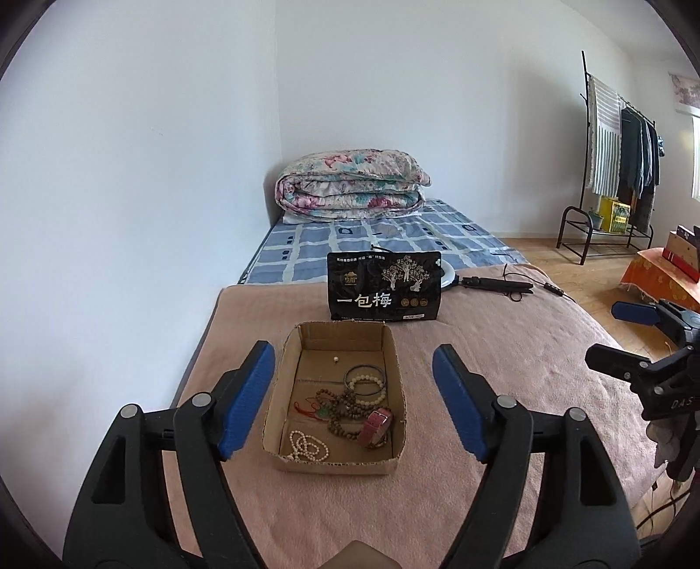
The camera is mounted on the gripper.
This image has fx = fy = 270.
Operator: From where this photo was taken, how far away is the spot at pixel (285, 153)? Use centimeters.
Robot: 154.0 centimeters
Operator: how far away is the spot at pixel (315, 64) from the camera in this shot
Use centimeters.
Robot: 128.2 centimeters
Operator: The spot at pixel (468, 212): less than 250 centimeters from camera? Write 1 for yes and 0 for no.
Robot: 1
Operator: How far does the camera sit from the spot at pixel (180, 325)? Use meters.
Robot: 0.450 meters
